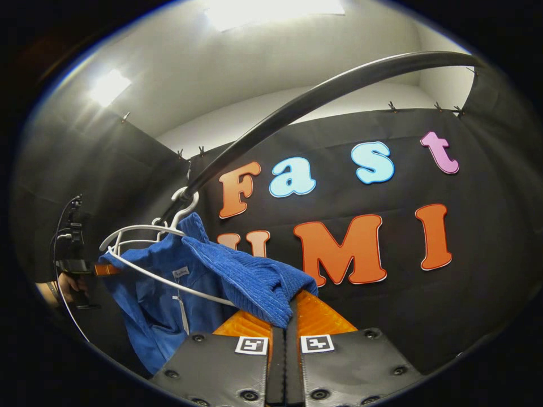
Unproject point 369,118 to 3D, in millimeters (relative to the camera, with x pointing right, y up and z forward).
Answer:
(572, 584, 852)

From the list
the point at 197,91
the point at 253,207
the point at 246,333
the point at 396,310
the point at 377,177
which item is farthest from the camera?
the point at 197,91

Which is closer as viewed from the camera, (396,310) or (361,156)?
(396,310)

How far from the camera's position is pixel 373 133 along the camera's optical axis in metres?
0.804

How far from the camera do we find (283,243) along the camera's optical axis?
798mm

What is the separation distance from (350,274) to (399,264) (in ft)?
0.672

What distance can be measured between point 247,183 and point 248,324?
96.8 cm

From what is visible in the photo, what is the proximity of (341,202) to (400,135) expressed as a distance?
1.842ft

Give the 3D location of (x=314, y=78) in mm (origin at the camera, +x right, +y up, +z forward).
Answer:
(471, 1646, 1573)

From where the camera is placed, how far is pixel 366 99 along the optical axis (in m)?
0.969

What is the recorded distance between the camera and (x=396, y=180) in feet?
2.184

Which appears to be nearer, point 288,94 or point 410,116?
point 410,116

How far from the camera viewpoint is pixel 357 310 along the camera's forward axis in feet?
1.769

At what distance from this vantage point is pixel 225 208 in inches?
40.27

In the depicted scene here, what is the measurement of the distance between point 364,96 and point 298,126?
2.032 feet

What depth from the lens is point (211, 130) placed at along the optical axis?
178.5cm

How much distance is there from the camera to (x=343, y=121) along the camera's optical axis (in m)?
0.915

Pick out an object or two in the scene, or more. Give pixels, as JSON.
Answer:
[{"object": "curved black rail", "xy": [313, 96]}]
